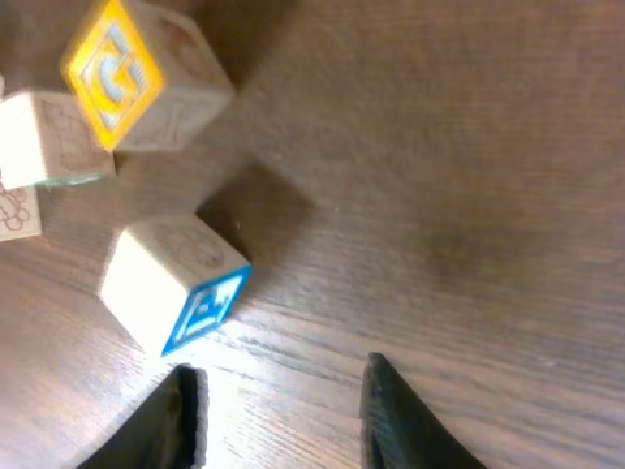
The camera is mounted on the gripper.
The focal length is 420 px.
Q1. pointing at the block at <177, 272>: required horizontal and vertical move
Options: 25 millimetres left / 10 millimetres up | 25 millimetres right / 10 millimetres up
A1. 25 millimetres left / 10 millimetres up

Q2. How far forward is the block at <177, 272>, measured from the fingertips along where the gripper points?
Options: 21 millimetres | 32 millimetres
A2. 32 millimetres

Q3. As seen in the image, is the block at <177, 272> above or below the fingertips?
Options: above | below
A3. above

